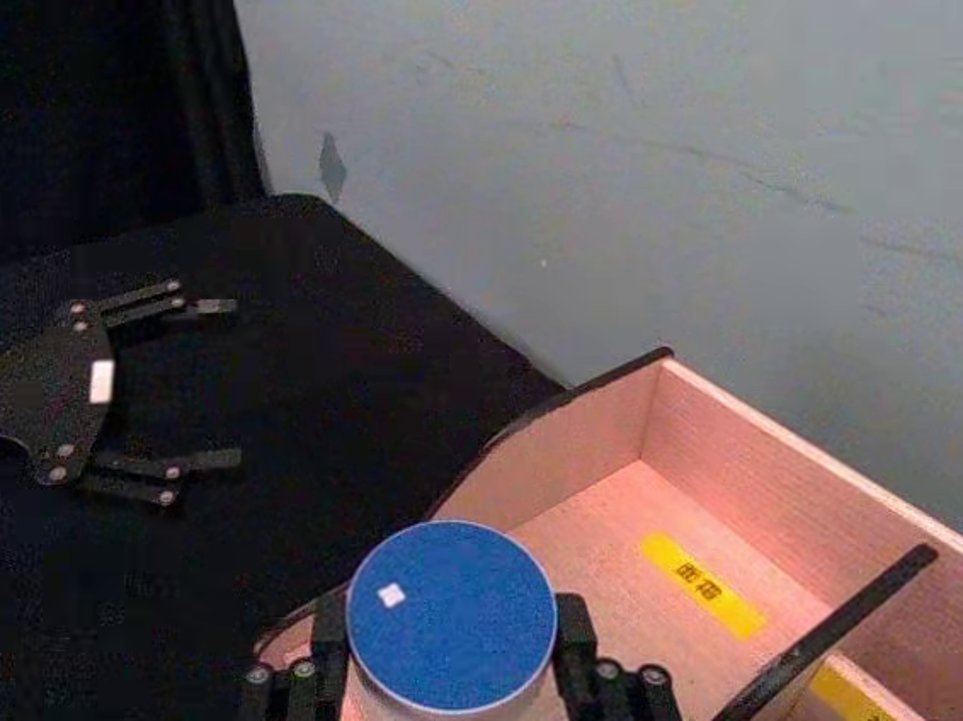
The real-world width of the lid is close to 4.7 centimeters.
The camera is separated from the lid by 14.8 centimeters.
